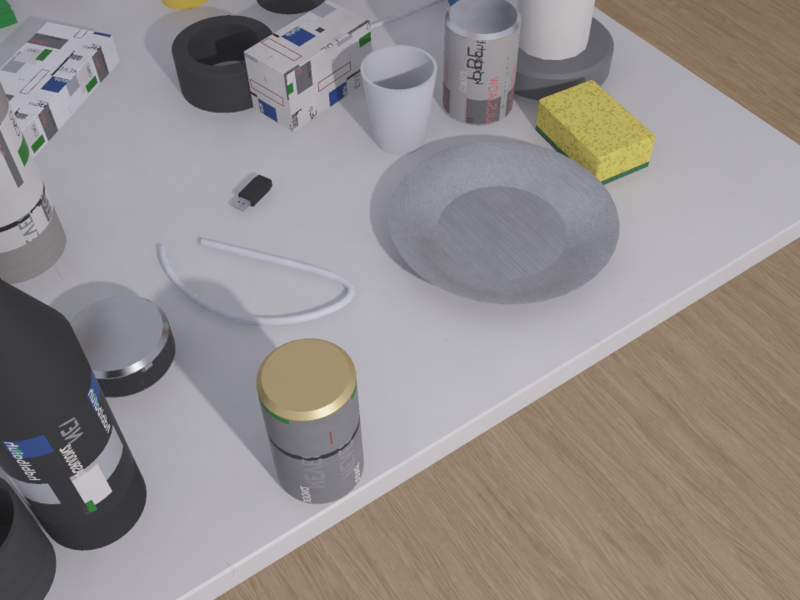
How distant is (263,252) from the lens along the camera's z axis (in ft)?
2.726

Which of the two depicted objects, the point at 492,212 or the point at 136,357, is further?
the point at 492,212

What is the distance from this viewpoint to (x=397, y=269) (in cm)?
81.6

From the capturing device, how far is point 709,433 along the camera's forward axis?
5.854ft

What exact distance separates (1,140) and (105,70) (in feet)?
1.014

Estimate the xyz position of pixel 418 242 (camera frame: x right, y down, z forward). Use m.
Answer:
(0.017, -0.052, 0.820)

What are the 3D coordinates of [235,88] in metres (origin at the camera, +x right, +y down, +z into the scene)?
(-0.171, -0.219, 0.940)

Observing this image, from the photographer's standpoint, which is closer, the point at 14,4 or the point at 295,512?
the point at 295,512

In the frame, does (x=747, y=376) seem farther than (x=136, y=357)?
Yes

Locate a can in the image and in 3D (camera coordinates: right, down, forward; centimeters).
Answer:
(125, 343), at (-21.9, 3.5, 72.2)

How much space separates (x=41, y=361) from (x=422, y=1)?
74.0cm

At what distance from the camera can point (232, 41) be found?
3.281ft

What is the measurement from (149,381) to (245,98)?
14.16 inches

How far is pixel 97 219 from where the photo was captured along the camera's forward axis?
2.827 ft

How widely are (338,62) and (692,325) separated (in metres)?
1.270

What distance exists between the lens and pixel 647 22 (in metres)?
2.688

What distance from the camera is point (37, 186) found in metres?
0.777

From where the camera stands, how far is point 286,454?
0.617 metres
